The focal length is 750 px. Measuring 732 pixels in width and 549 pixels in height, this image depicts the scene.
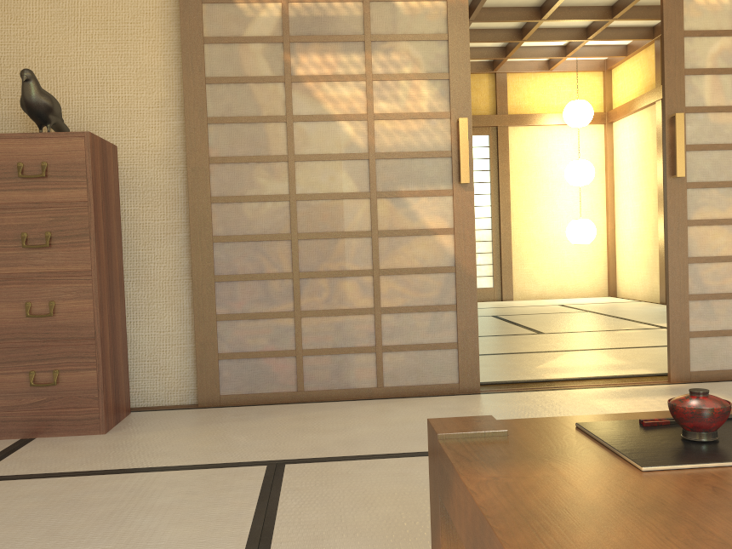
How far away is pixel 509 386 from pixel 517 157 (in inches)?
250

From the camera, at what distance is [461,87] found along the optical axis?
3522 mm

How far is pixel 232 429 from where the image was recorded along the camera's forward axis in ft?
9.83

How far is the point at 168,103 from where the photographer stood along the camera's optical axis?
11.7 feet

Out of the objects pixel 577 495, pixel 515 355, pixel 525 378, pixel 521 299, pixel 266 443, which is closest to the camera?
pixel 577 495

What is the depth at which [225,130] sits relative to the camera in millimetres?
3477

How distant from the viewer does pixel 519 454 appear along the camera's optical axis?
4.05ft

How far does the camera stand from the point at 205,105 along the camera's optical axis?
346 cm

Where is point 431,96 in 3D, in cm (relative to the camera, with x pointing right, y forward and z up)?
(31, 353, 83)

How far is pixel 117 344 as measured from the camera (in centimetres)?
322

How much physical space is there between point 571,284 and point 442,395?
6.62 meters

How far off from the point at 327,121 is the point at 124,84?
0.96 meters

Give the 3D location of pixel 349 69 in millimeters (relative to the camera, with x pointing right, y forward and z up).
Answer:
(-76, 3501, 946)

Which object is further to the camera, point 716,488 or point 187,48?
point 187,48

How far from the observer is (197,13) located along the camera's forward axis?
3.45 m

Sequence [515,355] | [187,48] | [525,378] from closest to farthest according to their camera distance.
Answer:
1. [187,48]
2. [525,378]
3. [515,355]

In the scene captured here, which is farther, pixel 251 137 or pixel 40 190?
pixel 251 137

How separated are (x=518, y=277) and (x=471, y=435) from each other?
851 centimetres

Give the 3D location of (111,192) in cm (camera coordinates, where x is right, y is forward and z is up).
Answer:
(-108, 323, 35)

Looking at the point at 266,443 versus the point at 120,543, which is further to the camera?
the point at 266,443

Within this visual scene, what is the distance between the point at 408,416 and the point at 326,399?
561 mm

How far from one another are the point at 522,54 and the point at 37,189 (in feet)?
23.1

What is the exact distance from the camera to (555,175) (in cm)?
966
